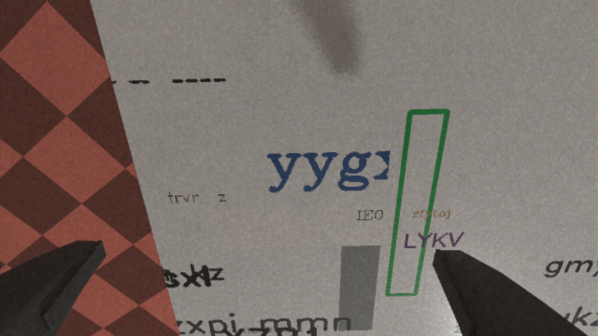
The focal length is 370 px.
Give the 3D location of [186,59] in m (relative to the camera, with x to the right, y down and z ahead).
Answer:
(-0.034, -0.032, 0.111)

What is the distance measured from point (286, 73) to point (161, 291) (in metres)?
0.107

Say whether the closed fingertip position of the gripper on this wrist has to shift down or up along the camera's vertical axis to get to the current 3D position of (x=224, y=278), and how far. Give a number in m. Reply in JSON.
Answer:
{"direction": "down", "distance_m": 0.020}

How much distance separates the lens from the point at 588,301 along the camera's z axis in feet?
0.526

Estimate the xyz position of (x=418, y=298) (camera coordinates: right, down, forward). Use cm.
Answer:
(5.2, 5.6, 15.9)

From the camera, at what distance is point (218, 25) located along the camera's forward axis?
0.348 feet

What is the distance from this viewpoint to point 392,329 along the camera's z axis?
6.63 inches

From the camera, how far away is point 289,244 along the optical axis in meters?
0.144

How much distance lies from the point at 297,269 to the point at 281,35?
0.091 metres

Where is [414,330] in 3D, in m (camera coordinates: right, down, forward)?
(0.053, 0.074, 0.169)

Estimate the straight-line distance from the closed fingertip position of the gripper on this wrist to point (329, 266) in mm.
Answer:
45

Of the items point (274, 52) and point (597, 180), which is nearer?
point (274, 52)

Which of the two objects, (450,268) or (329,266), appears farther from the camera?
(329,266)

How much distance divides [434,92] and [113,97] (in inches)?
3.96

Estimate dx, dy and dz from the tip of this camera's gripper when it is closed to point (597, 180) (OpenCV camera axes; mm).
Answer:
(115, -21, 18)

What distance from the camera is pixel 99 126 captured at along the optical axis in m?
0.121

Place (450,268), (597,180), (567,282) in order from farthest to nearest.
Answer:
(567,282) → (597,180) → (450,268)

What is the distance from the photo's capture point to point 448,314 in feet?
0.537

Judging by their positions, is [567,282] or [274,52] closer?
[274,52]

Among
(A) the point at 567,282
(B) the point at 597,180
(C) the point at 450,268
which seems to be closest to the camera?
(C) the point at 450,268

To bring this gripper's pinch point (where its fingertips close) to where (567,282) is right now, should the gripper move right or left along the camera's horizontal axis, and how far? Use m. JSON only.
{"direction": "right", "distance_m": 0.122}

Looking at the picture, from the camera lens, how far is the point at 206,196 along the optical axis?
0.134 metres

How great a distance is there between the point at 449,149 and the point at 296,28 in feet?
0.211

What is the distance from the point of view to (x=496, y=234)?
0.143 metres

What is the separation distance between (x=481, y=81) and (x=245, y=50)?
0.072m

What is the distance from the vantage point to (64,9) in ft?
0.341

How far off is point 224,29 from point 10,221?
11.1 cm
